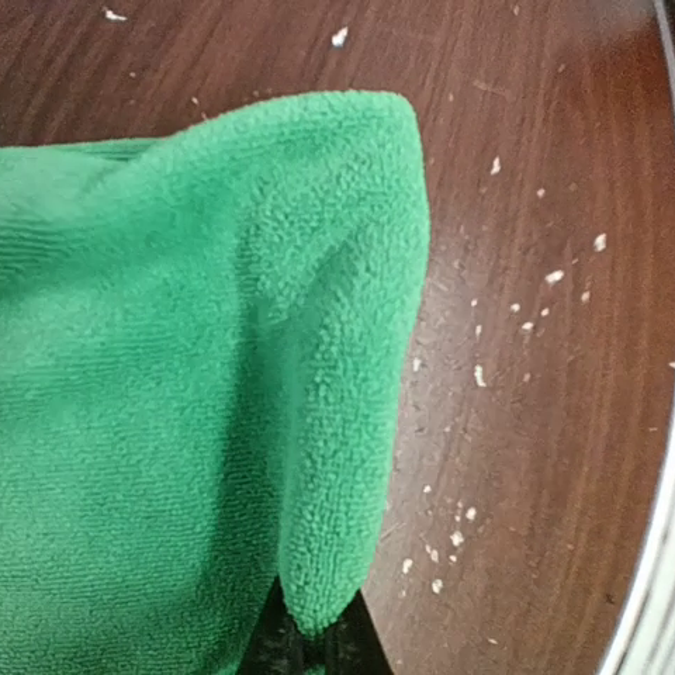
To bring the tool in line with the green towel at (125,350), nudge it left.
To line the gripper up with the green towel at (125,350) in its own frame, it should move 3.8 cm to the left and 5.0 cm up.
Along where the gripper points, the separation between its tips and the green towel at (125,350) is 1.8 cm.
